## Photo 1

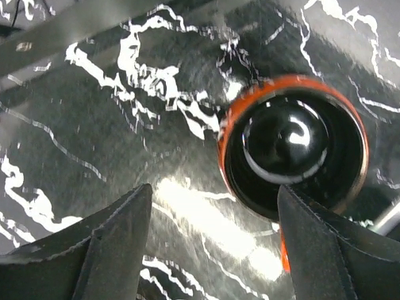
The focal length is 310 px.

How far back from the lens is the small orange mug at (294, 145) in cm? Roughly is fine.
20 cm

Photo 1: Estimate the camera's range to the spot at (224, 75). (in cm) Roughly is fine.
21 cm

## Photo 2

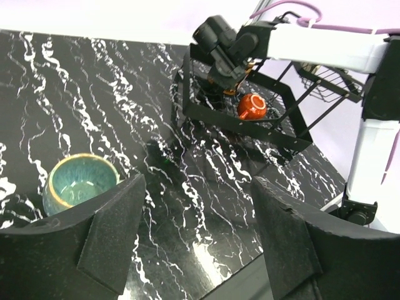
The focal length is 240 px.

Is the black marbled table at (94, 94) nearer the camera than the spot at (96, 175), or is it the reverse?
the spot at (96, 175)

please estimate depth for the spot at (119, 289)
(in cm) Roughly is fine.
11 cm

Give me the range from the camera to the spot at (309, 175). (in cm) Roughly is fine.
74 cm

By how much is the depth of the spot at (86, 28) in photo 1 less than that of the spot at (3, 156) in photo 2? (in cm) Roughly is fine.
22 cm

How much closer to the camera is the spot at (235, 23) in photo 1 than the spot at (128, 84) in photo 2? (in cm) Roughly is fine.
43 cm

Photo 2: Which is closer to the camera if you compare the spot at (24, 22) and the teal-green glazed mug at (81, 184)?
the teal-green glazed mug at (81, 184)

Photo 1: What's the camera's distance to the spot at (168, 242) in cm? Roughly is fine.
24 cm

